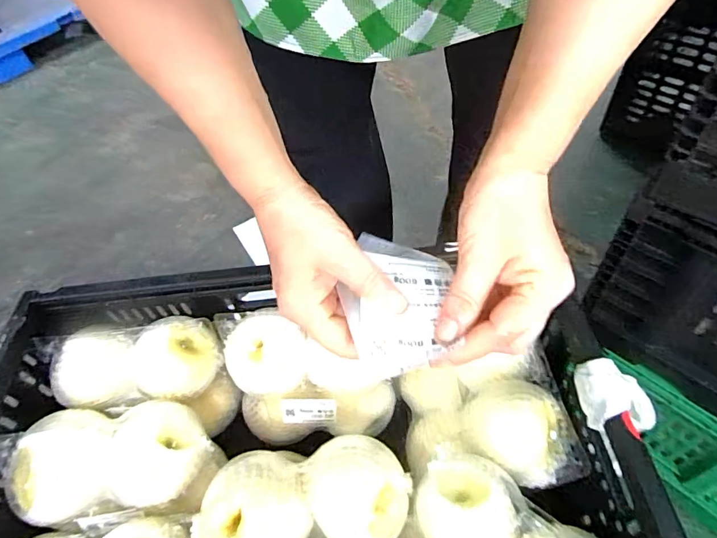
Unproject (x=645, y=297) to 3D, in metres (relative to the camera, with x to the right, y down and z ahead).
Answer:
(0.287, 0.027, 0.461)

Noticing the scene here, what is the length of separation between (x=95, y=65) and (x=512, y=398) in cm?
178.3

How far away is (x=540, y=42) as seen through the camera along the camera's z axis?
242 millimetres

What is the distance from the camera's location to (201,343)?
516 millimetres

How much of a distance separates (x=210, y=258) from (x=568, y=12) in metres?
0.88

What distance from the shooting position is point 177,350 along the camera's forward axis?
19.59 inches

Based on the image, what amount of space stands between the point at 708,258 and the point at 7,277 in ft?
3.96

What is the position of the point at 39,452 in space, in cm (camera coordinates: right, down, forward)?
(-30.2, 17.1, 43.7)

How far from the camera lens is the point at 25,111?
1406 millimetres

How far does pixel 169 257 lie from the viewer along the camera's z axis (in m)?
0.98

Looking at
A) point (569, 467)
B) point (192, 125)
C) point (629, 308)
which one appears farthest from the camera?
point (629, 308)

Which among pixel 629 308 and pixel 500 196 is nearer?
pixel 500 196

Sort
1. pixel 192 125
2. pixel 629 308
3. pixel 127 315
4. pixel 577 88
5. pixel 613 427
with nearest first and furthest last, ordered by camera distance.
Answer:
pixel 577 88
pixel 192 125
pixel 613 427
pixel 629 308
pixel 127 315

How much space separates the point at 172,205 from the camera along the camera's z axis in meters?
1.05

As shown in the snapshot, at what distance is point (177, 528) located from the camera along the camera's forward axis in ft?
1.40

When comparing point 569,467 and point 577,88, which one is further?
point 569,467

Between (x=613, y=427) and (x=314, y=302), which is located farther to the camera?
(x=613, y=427)

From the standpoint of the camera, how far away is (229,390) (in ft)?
1.87

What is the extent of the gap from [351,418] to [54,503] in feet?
0.95

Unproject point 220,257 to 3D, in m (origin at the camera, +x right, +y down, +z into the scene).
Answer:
(-0.303, -0.027, 0.982)

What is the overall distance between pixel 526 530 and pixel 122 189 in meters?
1.11

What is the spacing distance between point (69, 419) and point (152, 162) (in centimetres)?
86.2

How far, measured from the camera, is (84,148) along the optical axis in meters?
1.25
